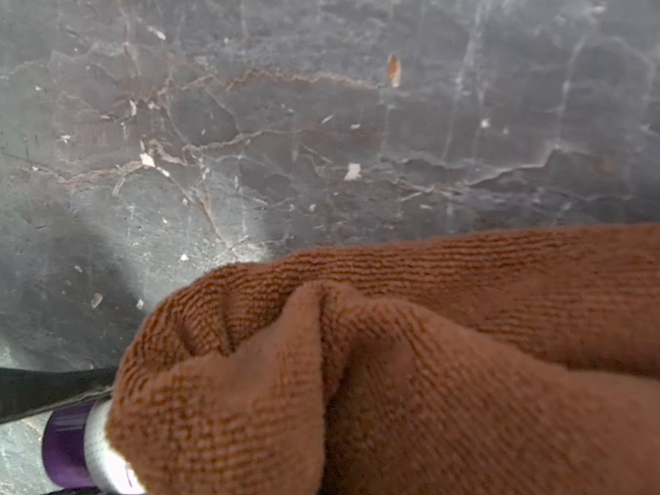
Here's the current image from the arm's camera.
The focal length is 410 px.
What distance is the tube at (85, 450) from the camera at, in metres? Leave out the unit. 0.111
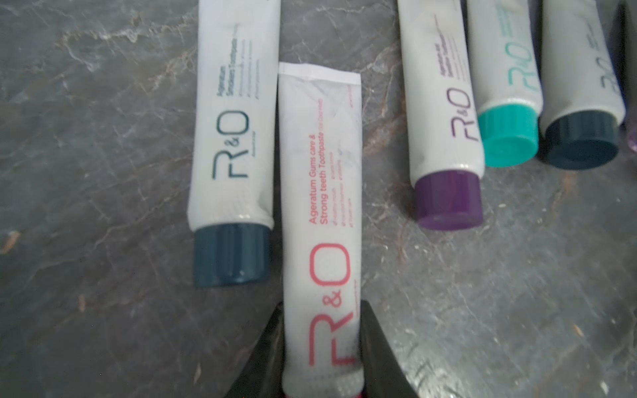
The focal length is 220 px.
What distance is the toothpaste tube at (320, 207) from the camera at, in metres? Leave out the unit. 0.085
